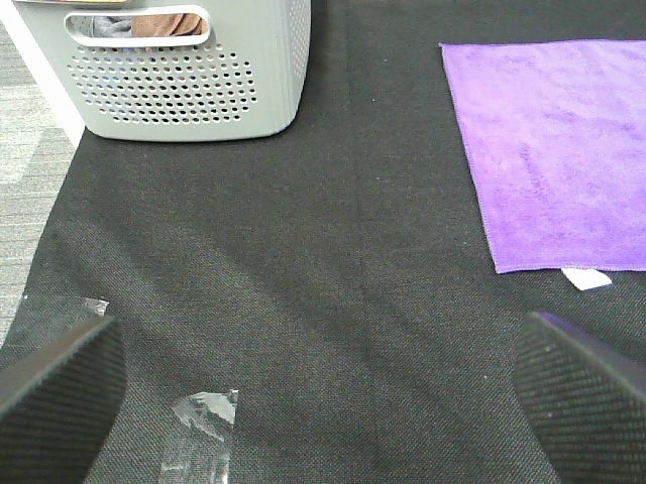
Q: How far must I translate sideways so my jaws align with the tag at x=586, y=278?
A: 218 millimetres right.
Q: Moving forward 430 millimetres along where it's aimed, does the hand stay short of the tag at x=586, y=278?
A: No.
